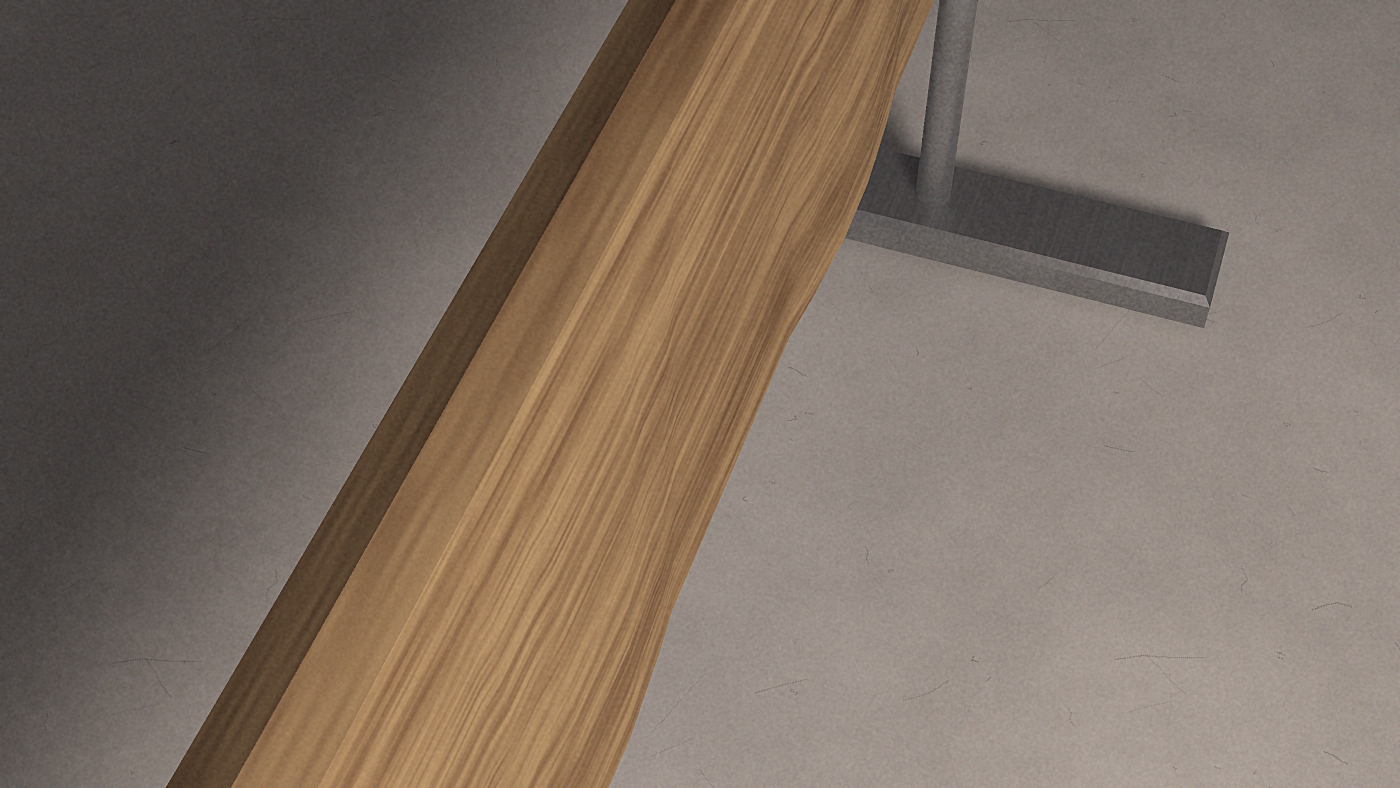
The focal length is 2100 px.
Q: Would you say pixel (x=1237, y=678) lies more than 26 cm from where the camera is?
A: Yes
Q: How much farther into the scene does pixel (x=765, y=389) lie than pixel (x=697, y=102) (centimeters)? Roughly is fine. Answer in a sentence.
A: The extra depth of pixel (x=765, y=389) over pixel (x=697, y=102) is 8 cm.
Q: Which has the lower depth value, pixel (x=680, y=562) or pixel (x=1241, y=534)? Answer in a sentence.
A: Between pixel (x=680, y=562) and pixel (x=1241, y=534), the one closer to the camera is pixel (x=680, y=562).
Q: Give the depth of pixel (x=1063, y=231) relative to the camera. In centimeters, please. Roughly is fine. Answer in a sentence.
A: Pixel (x=1063, y=231) appears at a camera distance of 57 cm.
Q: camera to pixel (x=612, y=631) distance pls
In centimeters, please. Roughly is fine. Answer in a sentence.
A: Seen from the camera, pixel (x=612, y=631) lies at a depth of 29 cm.
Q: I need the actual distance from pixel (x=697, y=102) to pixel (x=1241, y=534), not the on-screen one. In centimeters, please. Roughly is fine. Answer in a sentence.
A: The actual distance between pixel (x=697, y=102) and pixel (x=1241, y=534) is close to 29 cm.
